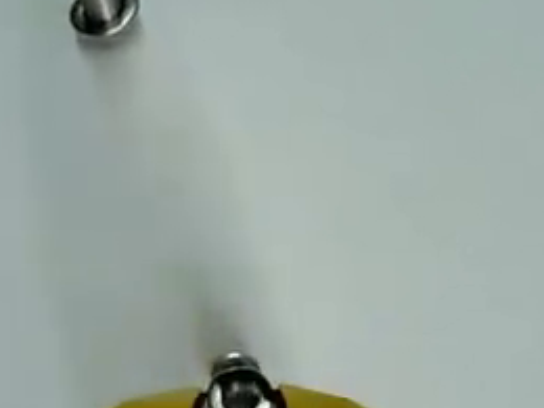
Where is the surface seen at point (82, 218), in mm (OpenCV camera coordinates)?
(-84, 7, 183)

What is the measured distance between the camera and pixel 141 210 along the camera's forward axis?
0.616 ft

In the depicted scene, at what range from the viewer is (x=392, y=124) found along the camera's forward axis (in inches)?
8.39

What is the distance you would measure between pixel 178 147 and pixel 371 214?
9.3cm

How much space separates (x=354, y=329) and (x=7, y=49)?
0.762 feet

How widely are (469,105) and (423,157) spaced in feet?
0.157

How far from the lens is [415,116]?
0.216 m

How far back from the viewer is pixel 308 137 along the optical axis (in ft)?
0.675

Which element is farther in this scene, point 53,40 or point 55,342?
point 53,40

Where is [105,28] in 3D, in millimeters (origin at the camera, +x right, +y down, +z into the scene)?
(-80, -87, 194)

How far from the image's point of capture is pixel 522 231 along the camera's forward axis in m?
0.205

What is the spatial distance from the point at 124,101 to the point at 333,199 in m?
0.110

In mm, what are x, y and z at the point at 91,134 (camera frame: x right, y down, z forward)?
(-85, -33, 195)

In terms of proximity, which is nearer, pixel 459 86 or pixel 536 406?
pixel 536 406

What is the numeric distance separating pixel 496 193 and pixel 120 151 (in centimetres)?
18.8

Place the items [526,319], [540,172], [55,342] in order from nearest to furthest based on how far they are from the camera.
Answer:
[55,342] < [526,319] < [540,172]

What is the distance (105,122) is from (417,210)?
154 millimetres

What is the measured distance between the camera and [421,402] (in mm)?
176

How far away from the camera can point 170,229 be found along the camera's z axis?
0.612ft

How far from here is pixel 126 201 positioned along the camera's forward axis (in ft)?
0.616

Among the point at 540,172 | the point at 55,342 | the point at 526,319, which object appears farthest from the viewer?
the point at 540,172

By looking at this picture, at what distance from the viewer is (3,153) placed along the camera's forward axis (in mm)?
188

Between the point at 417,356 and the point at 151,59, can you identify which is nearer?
the point at 417,356
